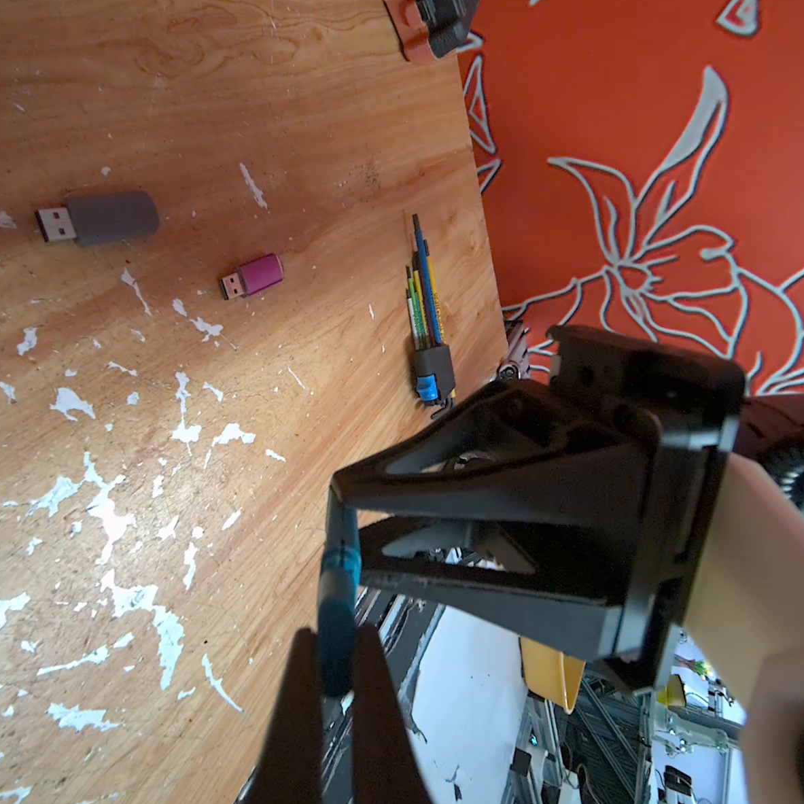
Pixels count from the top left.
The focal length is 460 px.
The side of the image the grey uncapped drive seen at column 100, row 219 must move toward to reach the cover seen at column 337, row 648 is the right.
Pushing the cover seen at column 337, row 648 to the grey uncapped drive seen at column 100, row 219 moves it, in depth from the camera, farther
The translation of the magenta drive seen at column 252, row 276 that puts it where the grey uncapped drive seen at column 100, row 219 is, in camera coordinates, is 53 mm to the left, 8 mm up and 68 mm back.
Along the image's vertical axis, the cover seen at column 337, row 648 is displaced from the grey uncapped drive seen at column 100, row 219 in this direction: down.
